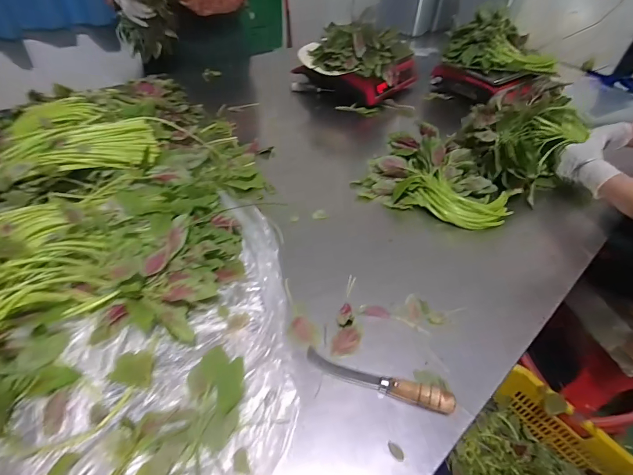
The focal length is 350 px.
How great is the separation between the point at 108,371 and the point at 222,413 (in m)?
0.18

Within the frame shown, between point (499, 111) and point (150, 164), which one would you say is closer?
point (150, 164)

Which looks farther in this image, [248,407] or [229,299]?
[229,299]

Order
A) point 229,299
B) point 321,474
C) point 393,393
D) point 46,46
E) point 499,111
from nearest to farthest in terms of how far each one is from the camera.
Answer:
point 321,474
point 393,393
point 229,299
point 499,111
point 46,46

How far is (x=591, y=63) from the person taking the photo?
1428 mm

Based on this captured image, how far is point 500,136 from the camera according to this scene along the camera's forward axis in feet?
2.58

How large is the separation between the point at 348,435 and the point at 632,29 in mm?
1715

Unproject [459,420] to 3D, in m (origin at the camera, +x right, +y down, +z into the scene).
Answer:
(0.183, 0.233, 0.447)

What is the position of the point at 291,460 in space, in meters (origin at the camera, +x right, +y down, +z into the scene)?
(-0.029, 0.262, 0.417)

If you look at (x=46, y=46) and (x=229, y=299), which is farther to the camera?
(x=46, y=46)

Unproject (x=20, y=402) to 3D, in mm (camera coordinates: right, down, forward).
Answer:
(-369, 206, 451)

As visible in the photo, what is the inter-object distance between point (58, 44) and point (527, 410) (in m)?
2.26

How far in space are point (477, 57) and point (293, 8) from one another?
1.40 meters

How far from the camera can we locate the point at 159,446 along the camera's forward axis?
1.342ft

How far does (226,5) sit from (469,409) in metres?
1.24

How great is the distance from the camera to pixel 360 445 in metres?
0.43

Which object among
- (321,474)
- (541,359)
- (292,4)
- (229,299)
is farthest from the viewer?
(292,4)

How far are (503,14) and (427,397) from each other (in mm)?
1150

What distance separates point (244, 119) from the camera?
129.4 cm

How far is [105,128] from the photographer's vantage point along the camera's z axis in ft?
2.44

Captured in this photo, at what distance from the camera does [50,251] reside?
55.8 centimetres

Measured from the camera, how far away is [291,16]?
2043mm

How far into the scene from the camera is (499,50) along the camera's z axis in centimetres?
106.3
